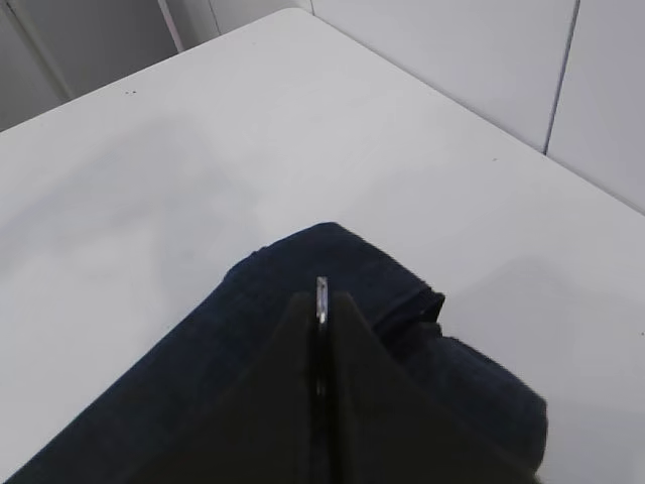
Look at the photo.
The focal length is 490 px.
Query: Length of the straight line joining the surface at <28, 349> and the surface at <236, 450>?
Result: 42.0 cm.
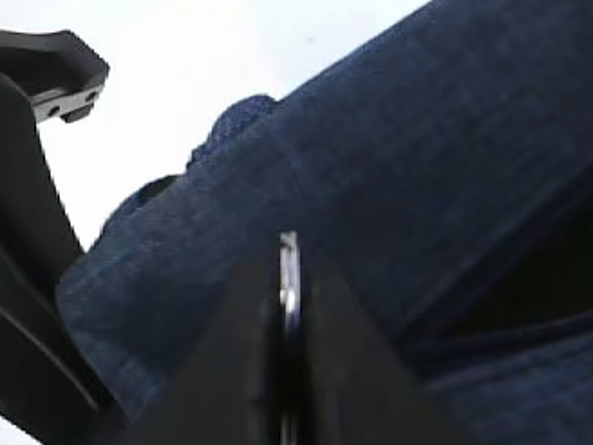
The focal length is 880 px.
Query: Length of the straight line joining the surface at <429, 216> and the surface at <414, 436>?
Result: 7.0 cm.
